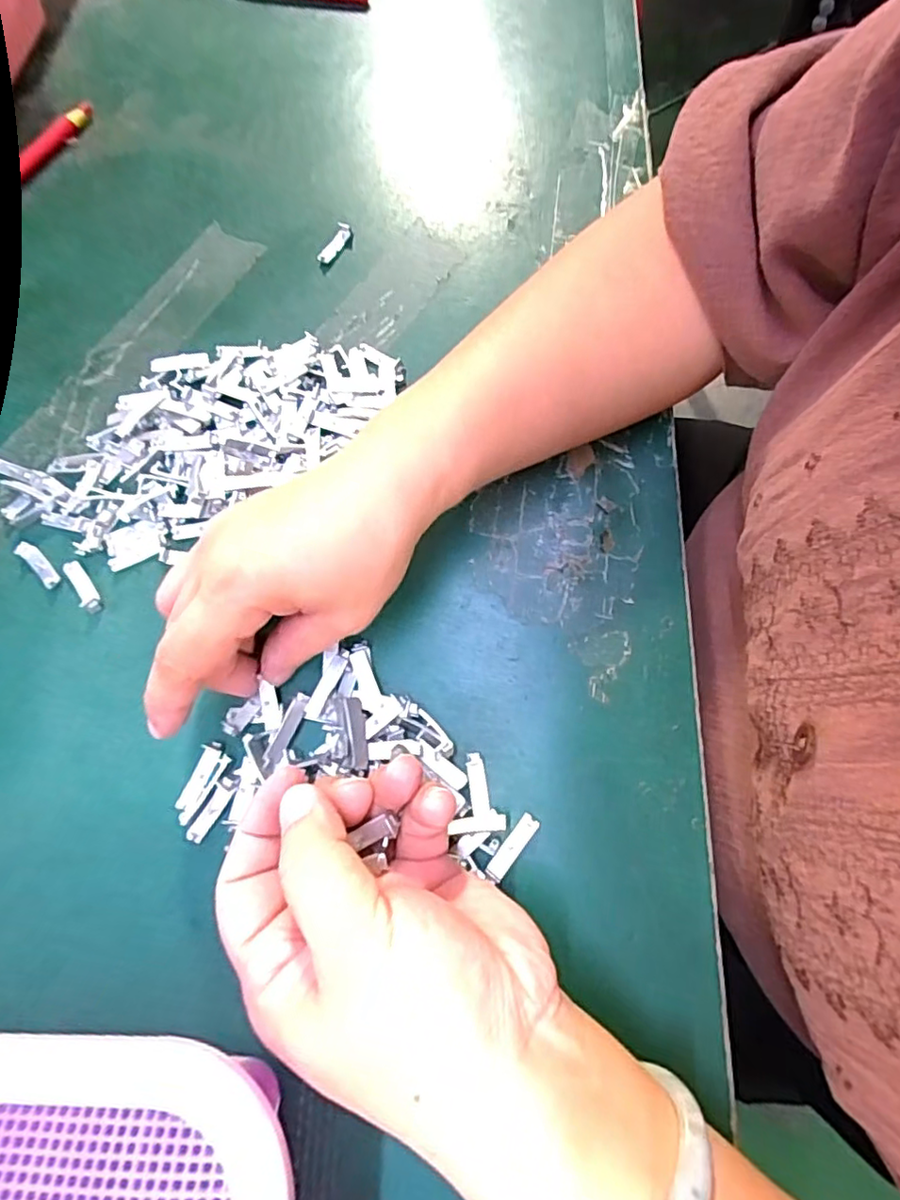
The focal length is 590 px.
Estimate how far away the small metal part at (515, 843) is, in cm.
23.5
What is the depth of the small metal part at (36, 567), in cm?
28.7
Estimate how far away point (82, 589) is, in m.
0.28
